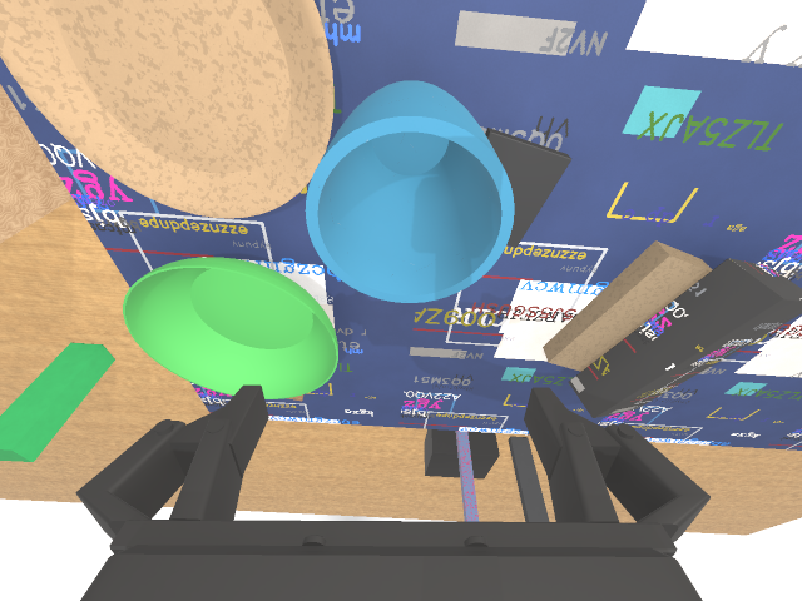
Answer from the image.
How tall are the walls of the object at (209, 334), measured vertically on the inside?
4.0 centimeters
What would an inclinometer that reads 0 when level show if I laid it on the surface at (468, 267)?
89 deg
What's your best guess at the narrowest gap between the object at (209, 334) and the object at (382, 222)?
9.0 centimeters
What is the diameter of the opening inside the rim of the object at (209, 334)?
16.4 centimeters
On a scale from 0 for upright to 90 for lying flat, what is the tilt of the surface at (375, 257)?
1 deg
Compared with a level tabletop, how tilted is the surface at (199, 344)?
46 deg
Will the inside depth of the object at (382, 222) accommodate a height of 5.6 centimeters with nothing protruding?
Yep
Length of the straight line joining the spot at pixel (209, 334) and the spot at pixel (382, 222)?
24.0 centimeters
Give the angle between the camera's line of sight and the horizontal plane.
47 deg
